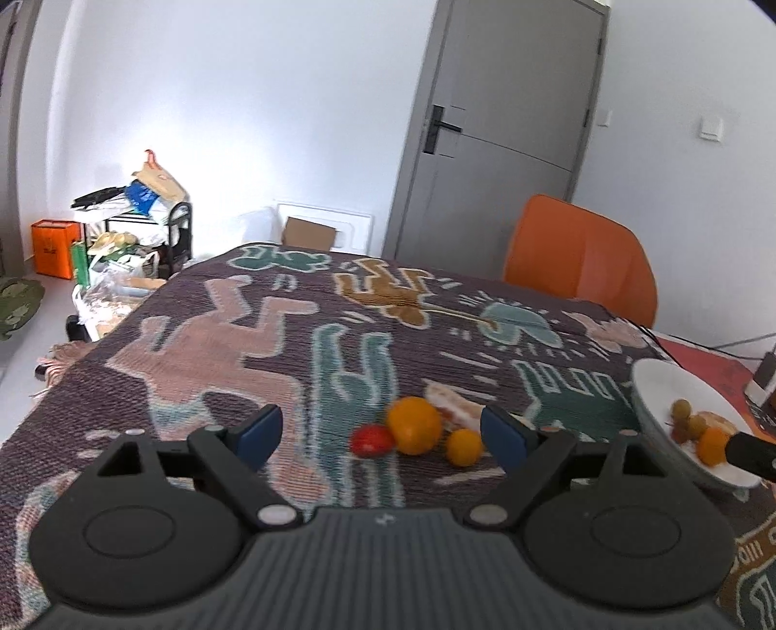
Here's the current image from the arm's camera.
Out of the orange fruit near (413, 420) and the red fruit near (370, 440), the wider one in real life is the orange fruit.
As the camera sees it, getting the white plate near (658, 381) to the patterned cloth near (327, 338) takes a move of 35.6cm left, 5.2cm up and 0.9cm back.
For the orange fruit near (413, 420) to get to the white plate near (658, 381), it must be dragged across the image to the right.
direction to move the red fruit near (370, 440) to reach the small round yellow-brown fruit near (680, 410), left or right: right
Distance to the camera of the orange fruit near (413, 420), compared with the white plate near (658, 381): closer.
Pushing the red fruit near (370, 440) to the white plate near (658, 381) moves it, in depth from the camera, farther
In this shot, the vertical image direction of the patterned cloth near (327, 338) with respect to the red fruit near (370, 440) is up.
